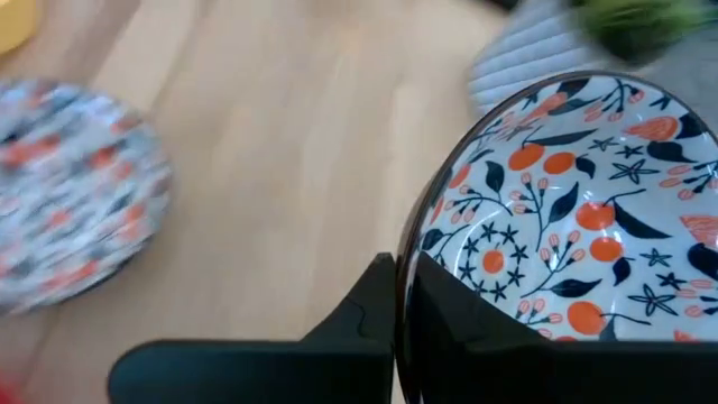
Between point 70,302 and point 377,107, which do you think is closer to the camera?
point 70,302

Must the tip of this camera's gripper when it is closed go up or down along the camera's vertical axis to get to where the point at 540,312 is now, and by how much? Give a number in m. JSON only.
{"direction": "down", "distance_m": 0.024}

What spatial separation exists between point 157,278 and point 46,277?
0.055 m

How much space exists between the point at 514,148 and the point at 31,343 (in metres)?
0.257

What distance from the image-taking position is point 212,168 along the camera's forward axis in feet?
0.873

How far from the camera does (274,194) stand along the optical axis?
27.8 cm

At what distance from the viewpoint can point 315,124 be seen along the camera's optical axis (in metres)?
0.317

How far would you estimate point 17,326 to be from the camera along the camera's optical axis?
0.193 meters

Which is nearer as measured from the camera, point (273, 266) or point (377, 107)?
point (273, 266)

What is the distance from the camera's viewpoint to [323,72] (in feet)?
1.120

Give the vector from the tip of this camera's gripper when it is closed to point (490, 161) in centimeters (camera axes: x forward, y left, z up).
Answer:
(1.9, -3.5, 3.4)

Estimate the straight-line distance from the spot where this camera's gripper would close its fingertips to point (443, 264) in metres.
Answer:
0.026

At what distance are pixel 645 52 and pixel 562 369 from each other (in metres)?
0.381

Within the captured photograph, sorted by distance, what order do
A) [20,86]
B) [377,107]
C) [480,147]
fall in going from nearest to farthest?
[480,147] → [20,86] → [377,107]

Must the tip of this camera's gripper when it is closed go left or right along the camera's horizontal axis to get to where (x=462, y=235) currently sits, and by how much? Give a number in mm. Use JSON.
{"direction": "right", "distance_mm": 26}

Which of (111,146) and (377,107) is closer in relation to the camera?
(111,146)

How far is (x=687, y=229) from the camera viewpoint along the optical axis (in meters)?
0.139

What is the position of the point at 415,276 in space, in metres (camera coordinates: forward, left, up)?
(0.088, -0.013, -0.017)

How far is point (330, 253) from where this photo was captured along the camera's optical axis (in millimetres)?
278

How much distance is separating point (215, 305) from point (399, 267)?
182mm

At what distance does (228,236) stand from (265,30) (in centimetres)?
19.8

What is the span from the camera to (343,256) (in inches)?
11.11

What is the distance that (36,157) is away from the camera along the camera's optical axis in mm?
212

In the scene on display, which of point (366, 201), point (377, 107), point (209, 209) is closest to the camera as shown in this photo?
point (209, 209)

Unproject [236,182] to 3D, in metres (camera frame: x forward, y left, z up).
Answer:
(0.270, 0.093, 0.017)

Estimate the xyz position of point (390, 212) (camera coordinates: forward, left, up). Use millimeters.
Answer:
(313, -25, -7)

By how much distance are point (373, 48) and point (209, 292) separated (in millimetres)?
284
